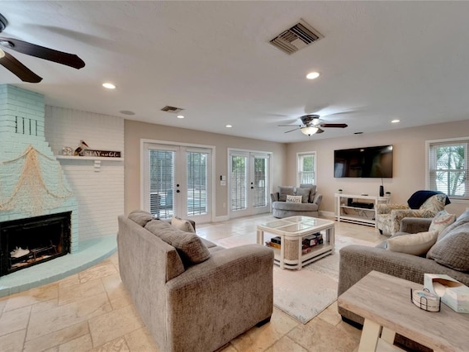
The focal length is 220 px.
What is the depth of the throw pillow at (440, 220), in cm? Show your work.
Opposite edges: (428, 231), (451, 213)
True span ≈ 29.8 cm
Apparent span = √((451 − 428)² + (231 − 213)²) = 29 px
Distance from the camera = focal length × true span ÷ apparent span = 220 × 29.8 ÷ 29 = 226.1 cm
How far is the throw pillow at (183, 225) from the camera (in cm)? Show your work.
Opposite edges: (170, 221), (194, 227)
True span ≈ 26.3 cm
Apparent span = √((194 − 170)² + (227 − 221)²) = 25 px
Distance from the camera = focal length × true span ÷ apparent span = 220 × 26.3 ÷ 25 = 231.4 cm
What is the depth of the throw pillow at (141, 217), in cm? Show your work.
Opposite edges: (127, 216), (154, 218)
True span ≈ 27.9 cm
Apparent span = √((154 − 127)² + (218 − 216)²) = 27 px
Distance from the camera = focal length × true span ÷ apparent span = 220 × 27.9 ÷ 27 = 227.3 cm
